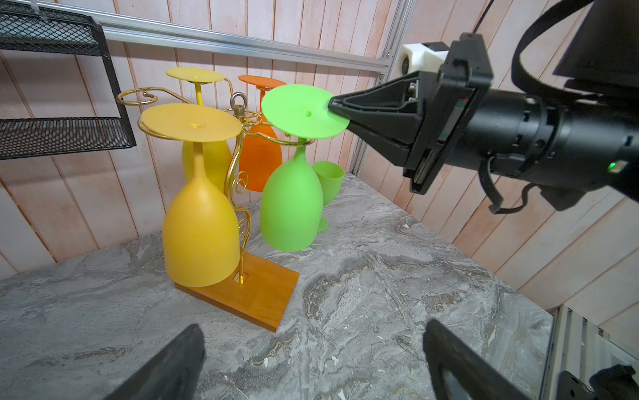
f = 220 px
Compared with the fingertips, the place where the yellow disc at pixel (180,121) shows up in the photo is higher.
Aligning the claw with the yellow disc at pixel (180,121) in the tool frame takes 10.9 cm to the left and 6.2 cm up.
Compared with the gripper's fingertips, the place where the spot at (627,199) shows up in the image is higher.
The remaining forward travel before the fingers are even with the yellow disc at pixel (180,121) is 13.0 cm.
